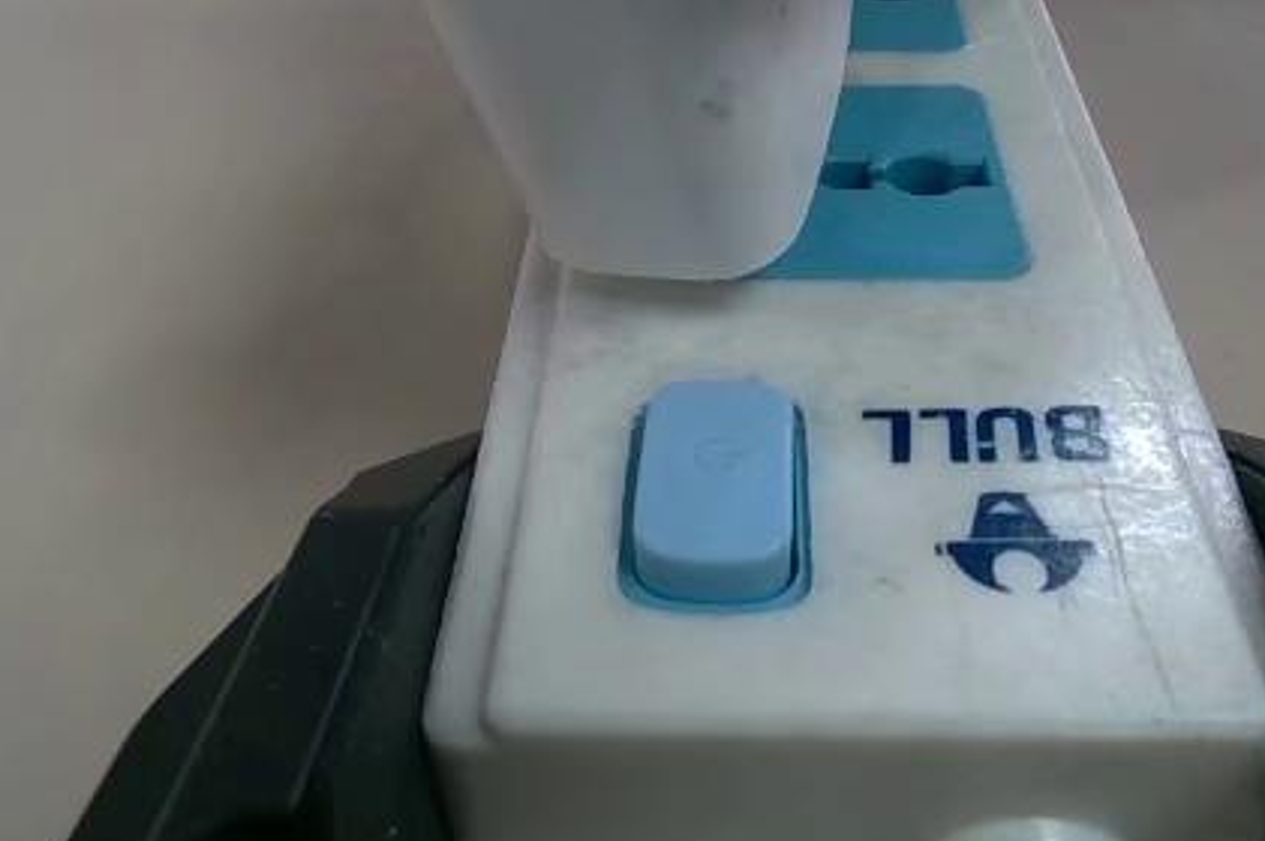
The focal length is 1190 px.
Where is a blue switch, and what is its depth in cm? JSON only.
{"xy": [713, 524], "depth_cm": 7.9}
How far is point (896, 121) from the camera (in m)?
0.12
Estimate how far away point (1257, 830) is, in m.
0.08
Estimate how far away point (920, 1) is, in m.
0.14
